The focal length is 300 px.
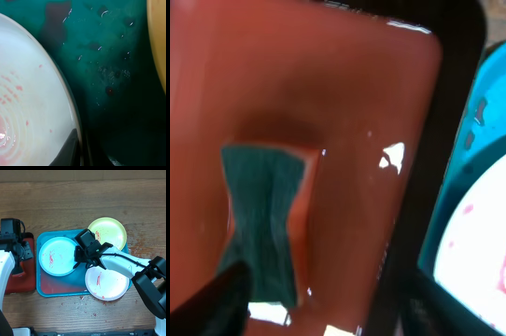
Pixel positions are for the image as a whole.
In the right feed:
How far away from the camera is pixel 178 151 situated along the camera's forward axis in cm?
18.7

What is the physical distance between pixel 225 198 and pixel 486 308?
17.6 cm

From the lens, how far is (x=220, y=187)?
0.189 meters

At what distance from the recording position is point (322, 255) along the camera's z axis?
0.190m

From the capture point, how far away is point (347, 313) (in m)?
0.193

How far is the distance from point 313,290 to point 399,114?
12.2cm

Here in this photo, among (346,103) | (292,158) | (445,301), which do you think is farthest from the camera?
(346,103)

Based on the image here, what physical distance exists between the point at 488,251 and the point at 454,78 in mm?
105

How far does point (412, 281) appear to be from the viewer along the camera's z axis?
0.273 feet

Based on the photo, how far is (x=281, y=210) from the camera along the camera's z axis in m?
0.166

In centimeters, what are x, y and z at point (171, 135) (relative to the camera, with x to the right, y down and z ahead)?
(-10.5, -2.0, 18.7)

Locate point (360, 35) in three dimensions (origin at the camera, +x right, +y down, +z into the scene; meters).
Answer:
(0.013, -0.078, 0.178)

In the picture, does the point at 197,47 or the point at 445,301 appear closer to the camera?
the point at 445,301

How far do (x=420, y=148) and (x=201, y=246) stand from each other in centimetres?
15.1

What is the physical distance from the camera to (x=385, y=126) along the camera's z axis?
18.2 centimetres

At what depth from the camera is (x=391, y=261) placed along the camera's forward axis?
18.5 centimetres

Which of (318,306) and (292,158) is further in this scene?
(318,306)

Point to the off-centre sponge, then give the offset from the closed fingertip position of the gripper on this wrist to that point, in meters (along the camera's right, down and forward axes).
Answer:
(263, 219), offset (-0.036, -0.005, 0.070)
